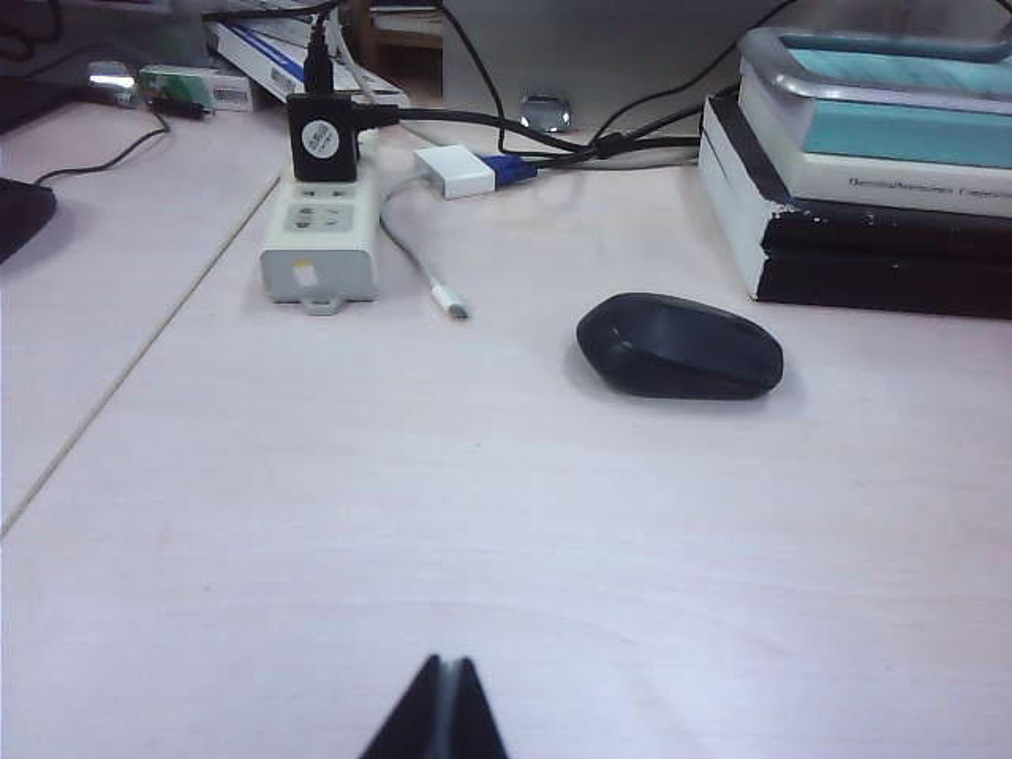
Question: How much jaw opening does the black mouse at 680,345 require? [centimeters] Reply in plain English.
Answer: The span of the black mouse at 680,345 from edge to edge is 4.8 centimeters.

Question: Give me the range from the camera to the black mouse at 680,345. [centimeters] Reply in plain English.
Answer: The depth of the black mouse at 680,345 is 32.1 centimeters.

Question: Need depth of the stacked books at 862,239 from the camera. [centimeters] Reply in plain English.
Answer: Seen from the camera, the stacked books at 862,239 lies at a depth of 40.0 centimeters.

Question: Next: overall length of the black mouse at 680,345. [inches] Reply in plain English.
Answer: The estimated length of the black mouse at 680,345 is 3.8 inches.

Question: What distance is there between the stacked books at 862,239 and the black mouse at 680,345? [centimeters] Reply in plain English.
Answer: Measured in 3D, the distance from the stacked books at 862,239 to the black mouse at 680,345 is 15.5 centimeters.

